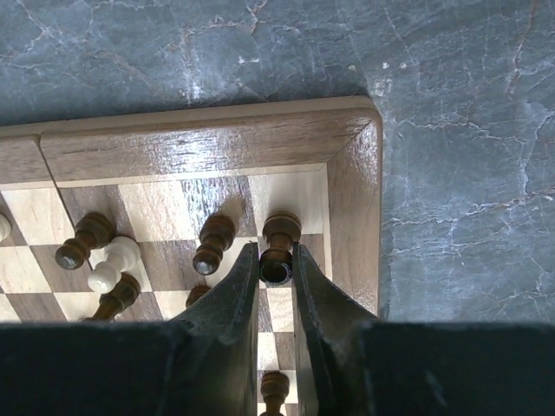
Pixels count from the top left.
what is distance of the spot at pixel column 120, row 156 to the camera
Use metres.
~0.16 m.
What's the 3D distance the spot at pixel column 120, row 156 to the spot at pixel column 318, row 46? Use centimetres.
~10 cm.
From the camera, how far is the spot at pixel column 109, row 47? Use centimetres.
~16 cm.
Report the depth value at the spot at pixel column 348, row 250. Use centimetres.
~17 cm.
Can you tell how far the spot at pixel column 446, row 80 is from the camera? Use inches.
~6 in.
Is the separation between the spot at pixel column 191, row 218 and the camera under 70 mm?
No.
